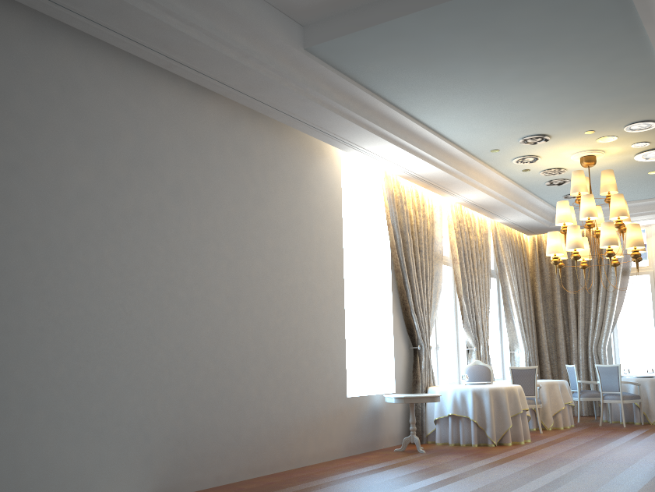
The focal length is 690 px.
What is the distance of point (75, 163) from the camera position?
19.6 ft

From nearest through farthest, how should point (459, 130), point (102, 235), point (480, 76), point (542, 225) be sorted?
point (102, 235)
point (480, 76)
point (459, 130)
point (542, 225)

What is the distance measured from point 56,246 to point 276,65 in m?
2.78

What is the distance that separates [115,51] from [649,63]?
552cm

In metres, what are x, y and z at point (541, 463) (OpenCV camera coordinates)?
(2.51, 2.55, 8.05)

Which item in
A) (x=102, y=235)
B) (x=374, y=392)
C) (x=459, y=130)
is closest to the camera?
(x=102, y=235)

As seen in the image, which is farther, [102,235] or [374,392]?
[374,392]

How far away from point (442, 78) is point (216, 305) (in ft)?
11.6

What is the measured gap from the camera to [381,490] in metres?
6.53

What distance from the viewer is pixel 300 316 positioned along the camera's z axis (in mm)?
8495

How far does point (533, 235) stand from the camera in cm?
1592

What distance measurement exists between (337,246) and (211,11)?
4.08 m

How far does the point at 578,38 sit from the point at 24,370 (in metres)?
5.89

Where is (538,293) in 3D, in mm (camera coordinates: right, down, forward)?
(4782, 1078, 15641)

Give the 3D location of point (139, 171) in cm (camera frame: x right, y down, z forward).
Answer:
(-179, -70, 659)

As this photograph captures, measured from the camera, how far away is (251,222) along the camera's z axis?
7904 mm

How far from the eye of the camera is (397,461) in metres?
8.50

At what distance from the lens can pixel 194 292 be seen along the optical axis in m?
7.01

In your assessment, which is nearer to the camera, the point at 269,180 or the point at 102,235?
the point at 102,235

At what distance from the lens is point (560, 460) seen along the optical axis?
8.27 meters

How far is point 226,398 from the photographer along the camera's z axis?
7218mm

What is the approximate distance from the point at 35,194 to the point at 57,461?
215cm

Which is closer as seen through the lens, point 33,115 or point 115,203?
point 33,115
